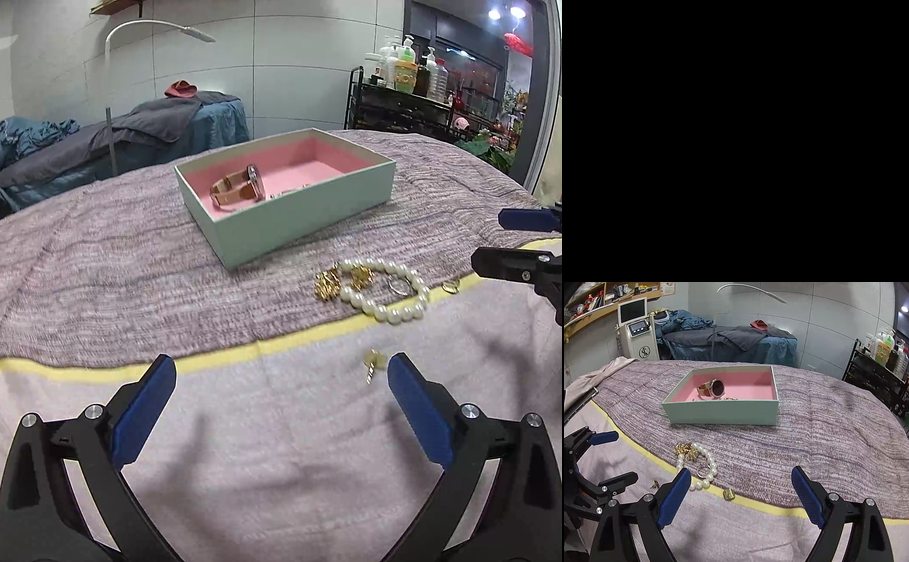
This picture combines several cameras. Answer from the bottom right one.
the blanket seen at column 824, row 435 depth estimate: 20.2 centimetres.
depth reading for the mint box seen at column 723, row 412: 22.5 centimetres.
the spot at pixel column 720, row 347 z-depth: 85.0 centimetres.
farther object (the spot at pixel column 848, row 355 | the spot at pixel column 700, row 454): The spot at pixel column 848, row 355.
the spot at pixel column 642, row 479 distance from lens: 16.5 centimetres.
